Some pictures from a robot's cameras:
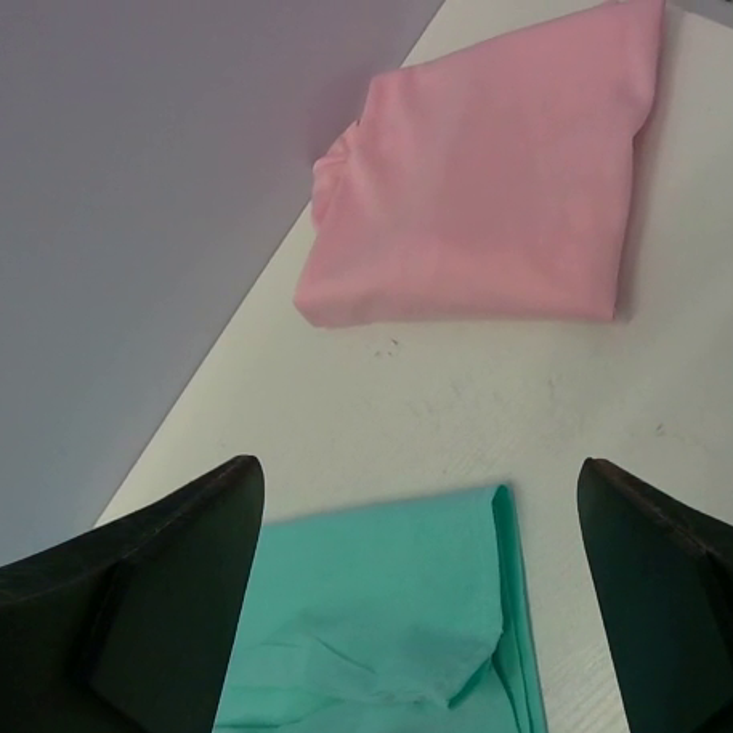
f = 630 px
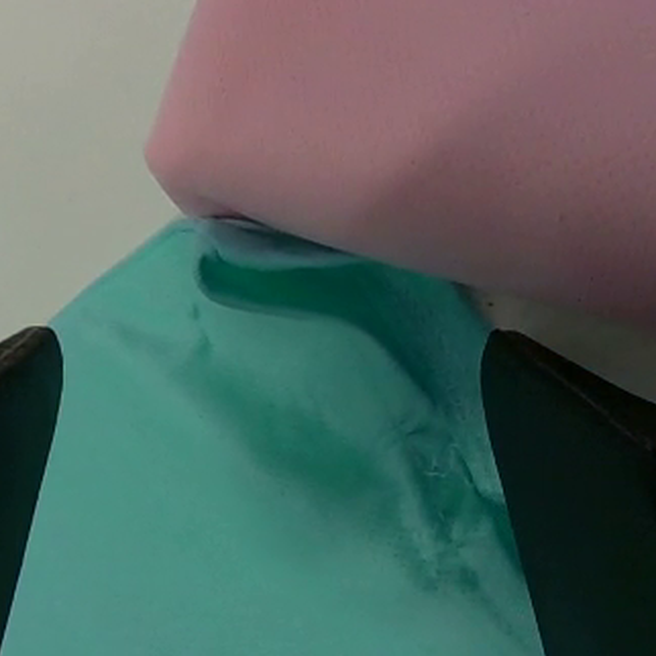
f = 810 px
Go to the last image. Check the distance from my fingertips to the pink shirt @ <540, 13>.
8 centimetres.
